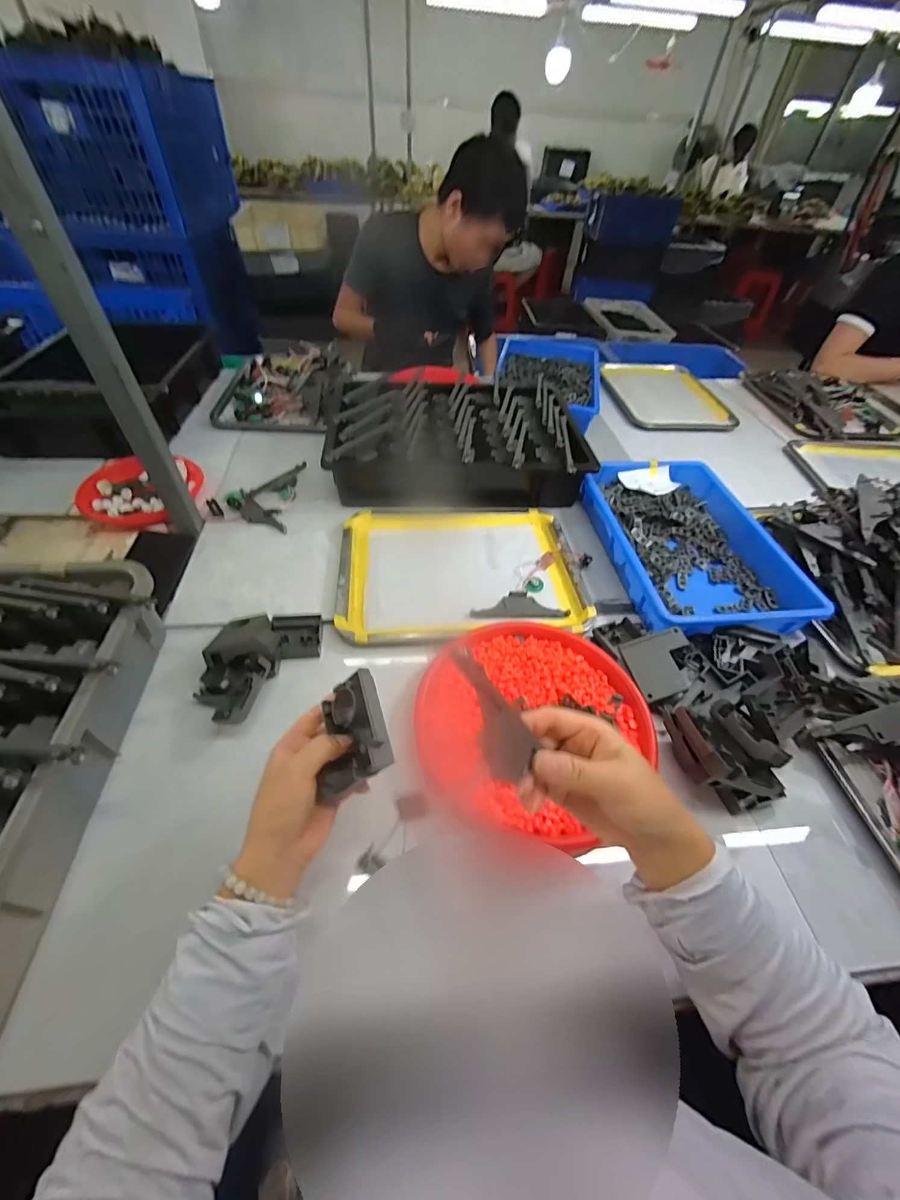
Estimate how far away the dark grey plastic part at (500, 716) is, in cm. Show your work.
Edge pixels: (451, 650), (528, 774)
Actual size ≈ 8.3 cm
Size in pixels = √((528 - 451)² + (774 - 650)²) = 146 px
Focal length ≈ 430 px
Distance from the camera = focal length · actual size / size in pixels = 430 · 8.3 / 146 = 24.4 cm
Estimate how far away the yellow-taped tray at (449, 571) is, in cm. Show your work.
Edge pixels: (334, 612), (595, 612)
Actual size ≈ 39.7 cm
Size in pixels = 595 - 334 = 261 px
Distance from the camera = focal length · actual size / size in pixels = 430 · 39.7 / 261 = 65.4 cm
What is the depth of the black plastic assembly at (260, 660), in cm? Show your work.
Edge pixels: (212, 717), (323, 621)
Actual size ≈ 17.3 cm
Size in pixels = √((323 - 212)² + (717 - 621)²) = 147 px
Distance from the camera = focal length · actual size / size in pixels = 430 · 17.3 / 147 = 50.6 cm
